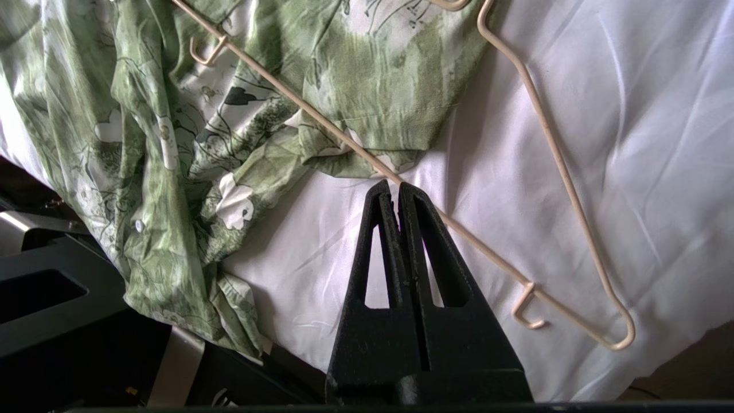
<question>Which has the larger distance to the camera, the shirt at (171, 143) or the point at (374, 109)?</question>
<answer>the shirt at (171, 143)</answer>
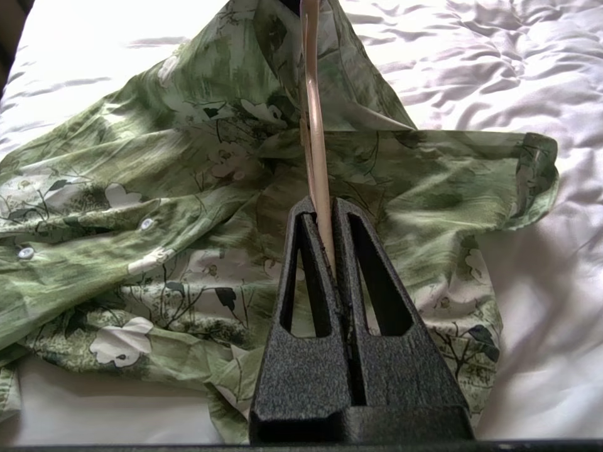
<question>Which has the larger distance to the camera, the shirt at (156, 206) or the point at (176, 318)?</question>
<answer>the shirt at (156, 206)</answer>
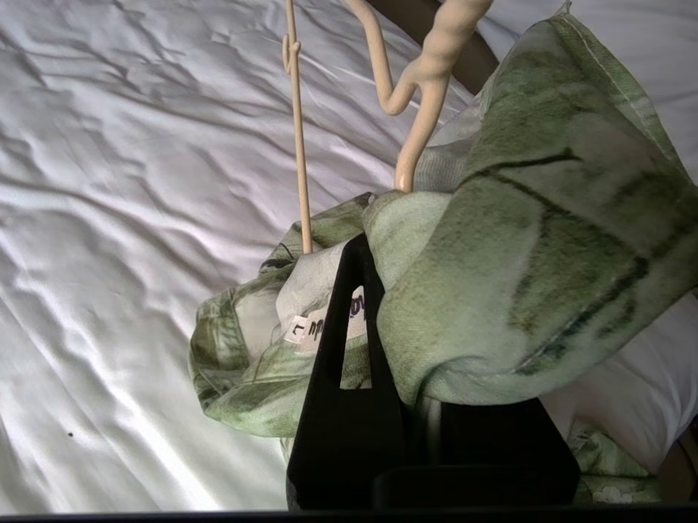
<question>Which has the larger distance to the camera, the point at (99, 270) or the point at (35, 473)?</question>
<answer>the point at (99, 270)</answer>
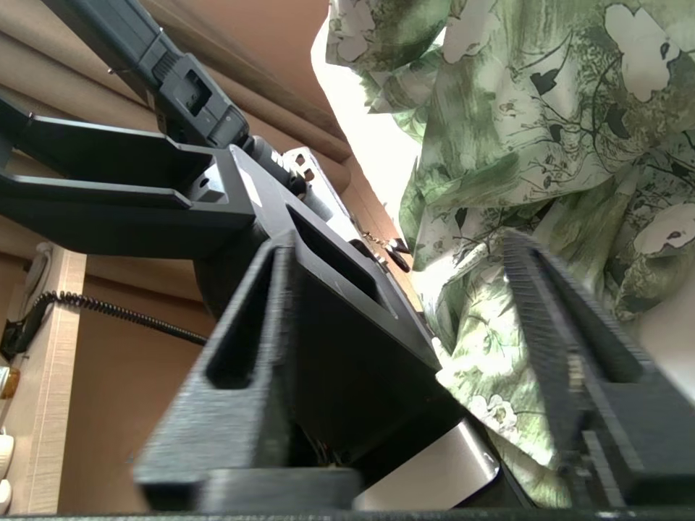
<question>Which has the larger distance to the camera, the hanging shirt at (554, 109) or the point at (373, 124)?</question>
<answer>the point at (373, 124)</answer>
